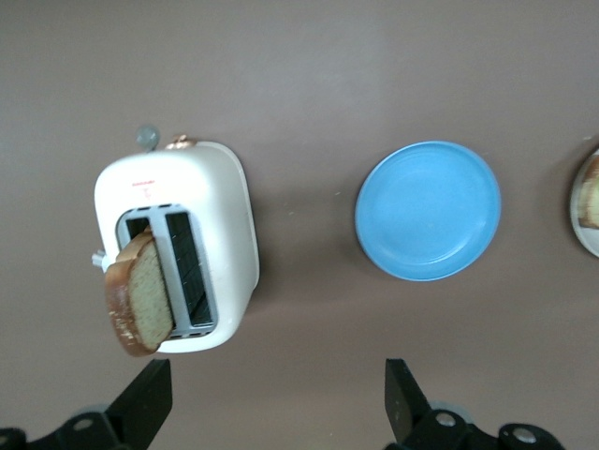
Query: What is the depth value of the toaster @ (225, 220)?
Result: 38.4 cm
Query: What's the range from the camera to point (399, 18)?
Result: 46.2 cm
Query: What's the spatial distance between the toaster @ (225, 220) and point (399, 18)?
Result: 34.2 cm
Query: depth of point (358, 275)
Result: 55.3 cm
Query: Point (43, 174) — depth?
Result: 51.9 cm
